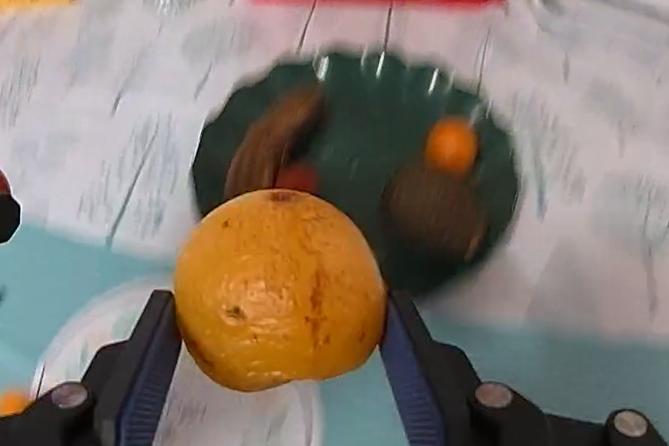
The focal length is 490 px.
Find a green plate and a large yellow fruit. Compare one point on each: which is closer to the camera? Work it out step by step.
Green plate: at (386, 102), depth ≈ 39.4 cm
Large yellow fruit: at (279, 285), depth ≈ 10.2 cm
Compare the depths: 10.2 < 39.4
Closer: large yellow fruit
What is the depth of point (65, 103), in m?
0.47
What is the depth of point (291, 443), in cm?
25.6
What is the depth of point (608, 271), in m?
0.28
